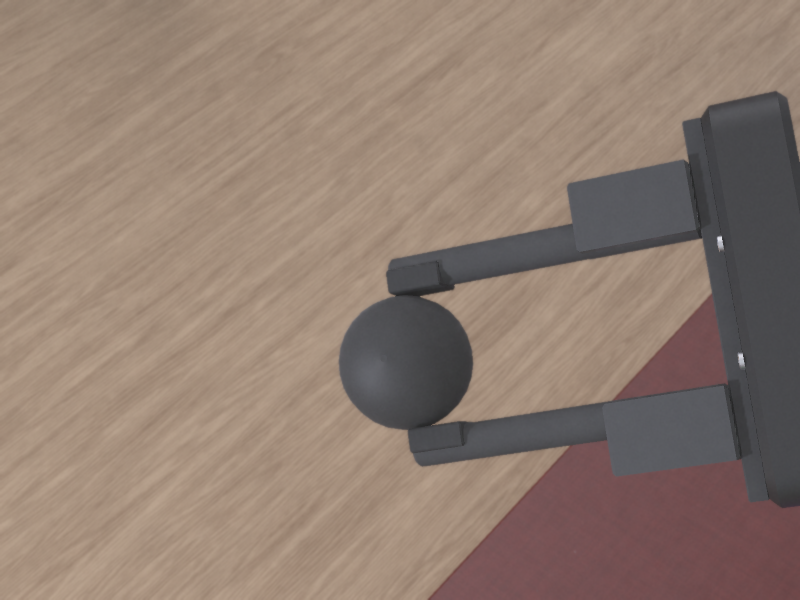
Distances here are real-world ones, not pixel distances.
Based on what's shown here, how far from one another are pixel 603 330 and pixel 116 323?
66.6 cm

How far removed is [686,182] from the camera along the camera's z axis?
36.9 cm

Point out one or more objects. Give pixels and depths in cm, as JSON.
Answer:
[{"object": "ball", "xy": [405, 362], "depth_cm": 37.9}]

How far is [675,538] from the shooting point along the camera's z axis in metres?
0.671

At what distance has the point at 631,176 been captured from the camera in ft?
1.227

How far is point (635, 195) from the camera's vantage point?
373 millimetres

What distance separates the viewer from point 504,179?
74.77 inches

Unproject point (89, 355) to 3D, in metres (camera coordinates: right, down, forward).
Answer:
(-0.419, 0.075, 1.695)

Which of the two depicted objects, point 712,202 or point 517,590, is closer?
point 712,202

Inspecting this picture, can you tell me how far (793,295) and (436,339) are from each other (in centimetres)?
10.5

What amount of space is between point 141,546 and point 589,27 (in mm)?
1187

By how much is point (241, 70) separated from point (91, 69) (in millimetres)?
257

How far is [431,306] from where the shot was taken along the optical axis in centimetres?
39.1

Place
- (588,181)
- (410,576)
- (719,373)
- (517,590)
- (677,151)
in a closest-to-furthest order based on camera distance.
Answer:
(588,181)
(517,590)
(719,373)
(410,576)
(677,151)

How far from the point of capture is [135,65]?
212.8cm

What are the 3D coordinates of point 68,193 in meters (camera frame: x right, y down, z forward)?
(-0.506, -0.162, 1.916)

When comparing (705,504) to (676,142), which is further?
(676,142)

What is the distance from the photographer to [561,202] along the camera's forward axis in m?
1.860
